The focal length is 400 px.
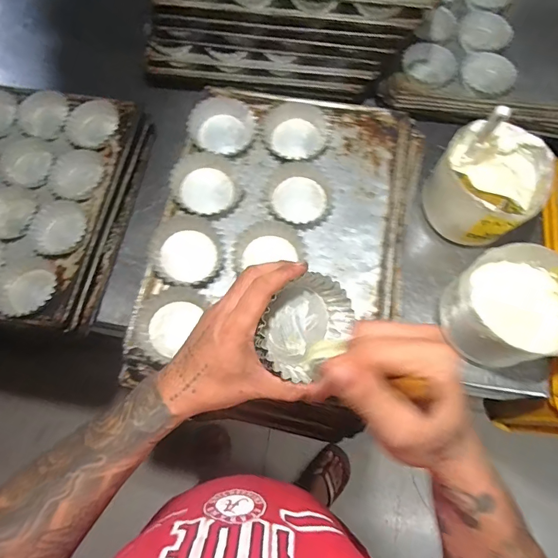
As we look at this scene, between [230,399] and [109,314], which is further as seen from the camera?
[109,314]

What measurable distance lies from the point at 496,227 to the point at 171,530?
0.62 metres

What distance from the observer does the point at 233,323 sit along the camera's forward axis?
341mm

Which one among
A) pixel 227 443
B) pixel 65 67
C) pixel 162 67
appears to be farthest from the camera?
pixel 227 443

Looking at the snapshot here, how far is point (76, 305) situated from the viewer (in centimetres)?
66.1

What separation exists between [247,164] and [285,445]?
1121 millimetres

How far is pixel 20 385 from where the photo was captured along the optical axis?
64.25 inches

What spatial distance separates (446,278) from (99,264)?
0.63 m

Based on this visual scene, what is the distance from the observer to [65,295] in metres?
0.64

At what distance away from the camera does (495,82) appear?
77.3 cm

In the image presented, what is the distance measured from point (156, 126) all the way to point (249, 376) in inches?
26.23

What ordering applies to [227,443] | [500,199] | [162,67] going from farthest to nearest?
[227,443] → [162,67] → [500,199]

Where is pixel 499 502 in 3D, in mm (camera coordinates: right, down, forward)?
(150, 152, 273)

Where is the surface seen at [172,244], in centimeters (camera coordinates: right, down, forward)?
(-15.2, -4.9, 57.8)

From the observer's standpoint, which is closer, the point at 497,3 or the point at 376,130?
the point at 376,130

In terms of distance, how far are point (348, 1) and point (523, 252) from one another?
481 mm

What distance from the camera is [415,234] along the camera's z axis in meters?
0.77

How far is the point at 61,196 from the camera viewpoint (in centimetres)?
70.5

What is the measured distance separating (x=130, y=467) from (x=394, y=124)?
1.934ft

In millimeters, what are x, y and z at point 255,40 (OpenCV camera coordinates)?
(-42, -432, 730)

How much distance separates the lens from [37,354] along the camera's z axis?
164.6 centimetres

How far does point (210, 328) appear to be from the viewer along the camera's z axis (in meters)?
0.35
